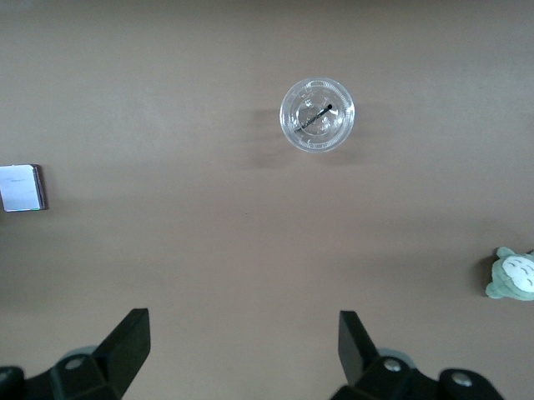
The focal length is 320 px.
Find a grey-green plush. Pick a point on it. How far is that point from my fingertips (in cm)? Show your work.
Where the fingertips would meet: at (247, 318), depth ≈ 16.4 cm
Grey-green plush: at (511, 275), depth ≈ 52.2 cm
Ahead = object depth − fingertip depth = 52.2 − 16.4 = 35.8 cm
Right of the fingertips ≈ 40.7 cm
Down from the fingertips ≈ 6.1 cm
Straight-line distance = √(ahead² + right² + down²) = √(35.8² + 40.7² + 6.1²) = 54.5 cm
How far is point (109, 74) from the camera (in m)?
0.572
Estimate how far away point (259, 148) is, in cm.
57.6
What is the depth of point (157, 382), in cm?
66.1
